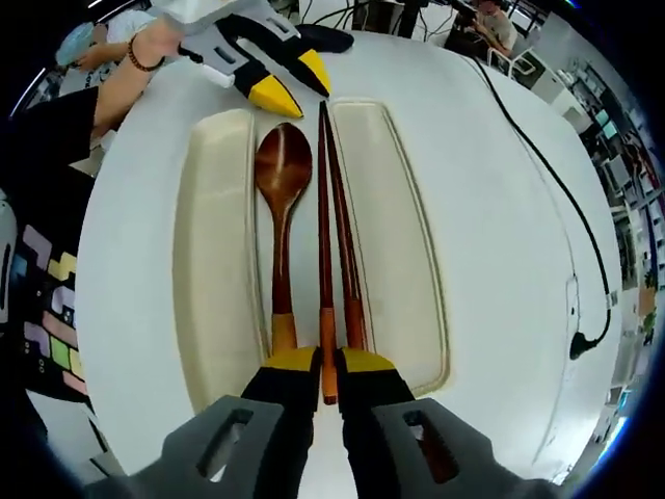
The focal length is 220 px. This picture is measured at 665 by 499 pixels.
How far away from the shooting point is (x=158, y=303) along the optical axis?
0.392ft

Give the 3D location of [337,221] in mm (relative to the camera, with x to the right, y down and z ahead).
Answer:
(4, -18, 139)

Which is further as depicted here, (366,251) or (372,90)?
(372,90)

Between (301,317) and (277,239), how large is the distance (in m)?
0.049

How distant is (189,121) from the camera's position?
16.0 centimetres

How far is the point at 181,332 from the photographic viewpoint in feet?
0.376

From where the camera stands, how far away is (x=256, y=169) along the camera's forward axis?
13.6 centimetres

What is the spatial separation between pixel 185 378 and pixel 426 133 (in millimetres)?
278

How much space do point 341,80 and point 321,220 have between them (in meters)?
0.165

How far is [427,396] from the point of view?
11.3cm

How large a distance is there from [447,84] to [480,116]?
0.064 metres

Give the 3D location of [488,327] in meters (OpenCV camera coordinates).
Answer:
(0.122, 0.060, 0.127)

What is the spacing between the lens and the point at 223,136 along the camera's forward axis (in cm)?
15.3

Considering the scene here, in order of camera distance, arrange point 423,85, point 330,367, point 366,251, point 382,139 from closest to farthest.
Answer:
point 330,367 < point 366,251 < point 382,139 < point 423,85

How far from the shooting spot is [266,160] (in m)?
0.133

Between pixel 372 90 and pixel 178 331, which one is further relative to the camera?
pixel 372 90

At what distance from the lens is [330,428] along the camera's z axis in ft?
0.350
